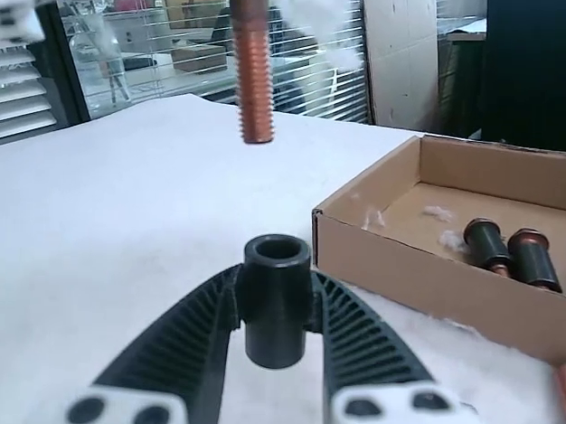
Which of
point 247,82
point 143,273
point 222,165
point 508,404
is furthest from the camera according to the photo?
point 222,165

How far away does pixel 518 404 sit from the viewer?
16.5 centimetres

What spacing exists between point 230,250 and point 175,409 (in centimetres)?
21.0

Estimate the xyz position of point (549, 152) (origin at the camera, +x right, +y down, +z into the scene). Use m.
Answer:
(0.191, -0.043, 0.290)

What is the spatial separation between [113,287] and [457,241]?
0.220 m

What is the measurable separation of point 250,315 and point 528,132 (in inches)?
25.60

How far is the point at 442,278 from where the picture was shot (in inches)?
7.80

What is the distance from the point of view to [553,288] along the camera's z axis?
0.199 metres

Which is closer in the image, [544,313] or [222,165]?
[544,313]

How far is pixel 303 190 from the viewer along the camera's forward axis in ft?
1.166

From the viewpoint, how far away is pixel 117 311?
0.236 metres

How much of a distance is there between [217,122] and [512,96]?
1.447 feet

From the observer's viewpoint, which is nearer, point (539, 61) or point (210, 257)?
point (210, 257)

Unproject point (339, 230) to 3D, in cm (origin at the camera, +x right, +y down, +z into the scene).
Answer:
(3.2, 1.0, 22.9)

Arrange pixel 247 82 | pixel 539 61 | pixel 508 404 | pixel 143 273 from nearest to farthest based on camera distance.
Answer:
pixel 247 82 < pixel 508 404 < pixel 143 273 < pixel 539 61

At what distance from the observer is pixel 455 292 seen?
0.647 feet

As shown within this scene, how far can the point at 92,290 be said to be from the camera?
0.255 meters

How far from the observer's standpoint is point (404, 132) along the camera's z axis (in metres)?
0.463

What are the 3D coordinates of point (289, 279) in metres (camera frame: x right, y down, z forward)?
(0.002, 0.019, 0.114)

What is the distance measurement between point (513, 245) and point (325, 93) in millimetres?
1029

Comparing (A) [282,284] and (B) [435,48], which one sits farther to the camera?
(B) [435,48]

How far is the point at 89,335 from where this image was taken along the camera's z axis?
22.1 cm

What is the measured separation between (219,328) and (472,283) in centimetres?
13.6
